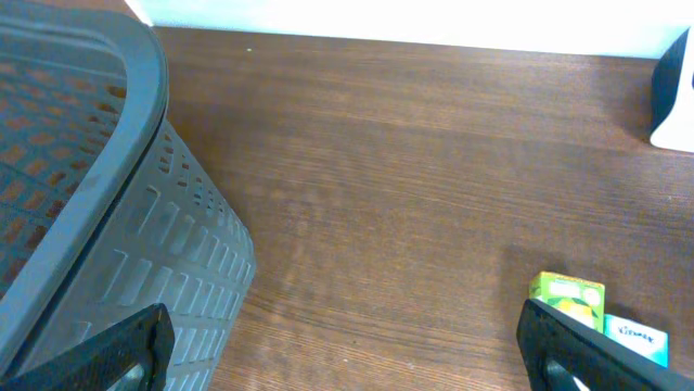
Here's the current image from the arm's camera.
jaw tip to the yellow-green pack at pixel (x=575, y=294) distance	31 centimeters
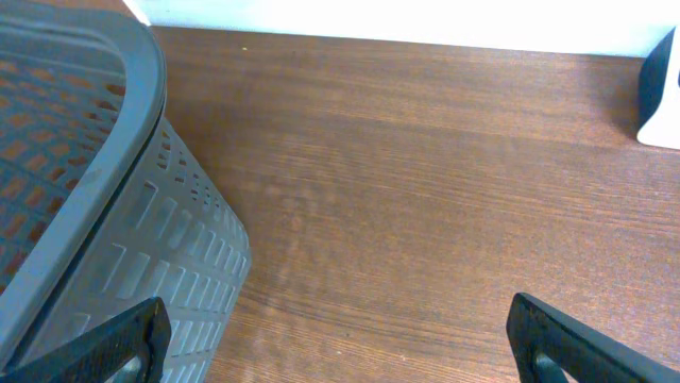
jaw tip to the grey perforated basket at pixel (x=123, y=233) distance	14 centimeters
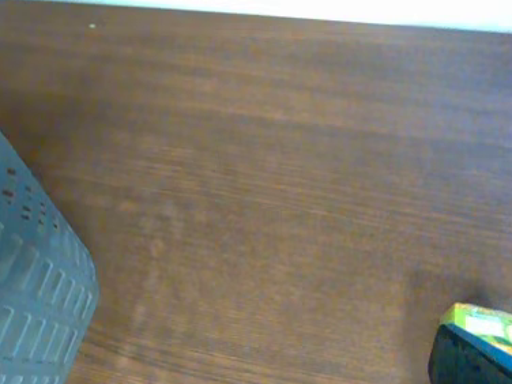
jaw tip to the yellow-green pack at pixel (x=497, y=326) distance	31 centimeters
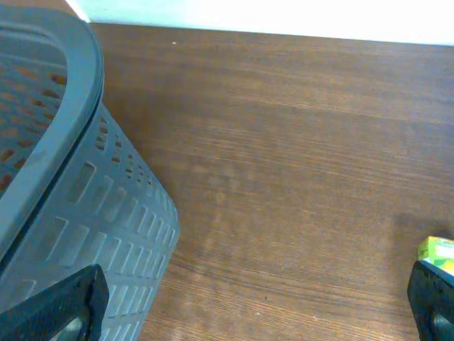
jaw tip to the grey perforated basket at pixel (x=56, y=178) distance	11 centimeters
